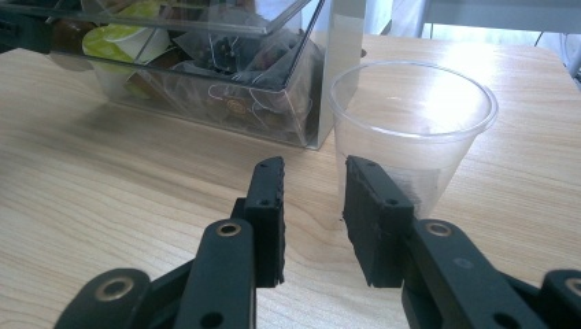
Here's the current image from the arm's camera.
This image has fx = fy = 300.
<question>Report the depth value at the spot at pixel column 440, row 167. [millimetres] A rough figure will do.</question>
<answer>124</answer>
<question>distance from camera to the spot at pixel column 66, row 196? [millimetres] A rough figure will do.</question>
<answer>228</answer>
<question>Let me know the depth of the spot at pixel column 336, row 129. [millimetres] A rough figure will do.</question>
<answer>131</answer>
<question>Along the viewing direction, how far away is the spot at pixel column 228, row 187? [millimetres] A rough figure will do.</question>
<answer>225</answer>
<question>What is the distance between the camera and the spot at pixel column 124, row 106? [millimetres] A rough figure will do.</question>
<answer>331</answer>
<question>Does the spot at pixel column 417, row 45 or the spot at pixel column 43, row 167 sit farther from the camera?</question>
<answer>spot at pixel column 417, row 45</answer>
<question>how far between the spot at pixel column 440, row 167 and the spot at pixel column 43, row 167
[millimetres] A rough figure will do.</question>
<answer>307</answer>
